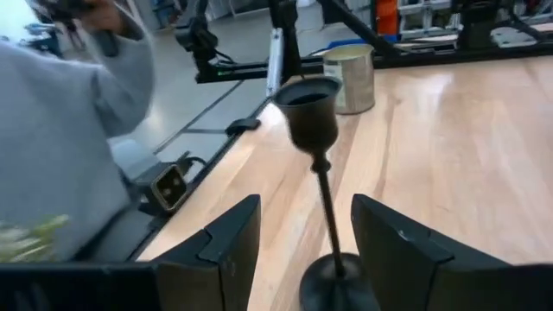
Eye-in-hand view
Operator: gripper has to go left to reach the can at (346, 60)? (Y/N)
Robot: N
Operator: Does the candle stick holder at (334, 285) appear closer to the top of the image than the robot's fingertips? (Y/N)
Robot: N
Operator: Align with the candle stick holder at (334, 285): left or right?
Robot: right
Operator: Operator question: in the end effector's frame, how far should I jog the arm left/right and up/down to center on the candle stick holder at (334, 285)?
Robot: 1.3 inches right, then 4.3 inches down
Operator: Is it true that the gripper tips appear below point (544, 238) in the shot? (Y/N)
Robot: N
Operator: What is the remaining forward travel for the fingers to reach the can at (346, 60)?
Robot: approximately 13.1 inches
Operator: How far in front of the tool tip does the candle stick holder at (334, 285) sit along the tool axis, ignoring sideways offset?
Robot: approximately 2.7 inches
